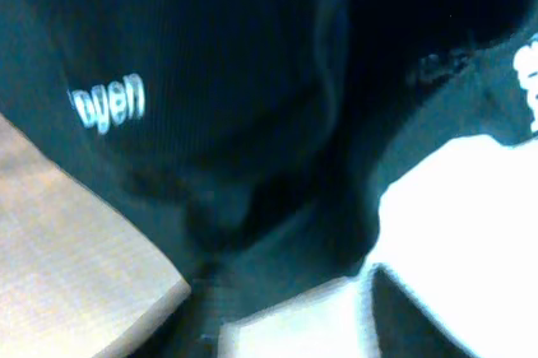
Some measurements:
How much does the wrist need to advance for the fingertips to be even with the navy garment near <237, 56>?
About 4.9 centimeters
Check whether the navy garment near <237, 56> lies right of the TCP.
No
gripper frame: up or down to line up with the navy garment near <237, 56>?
Up
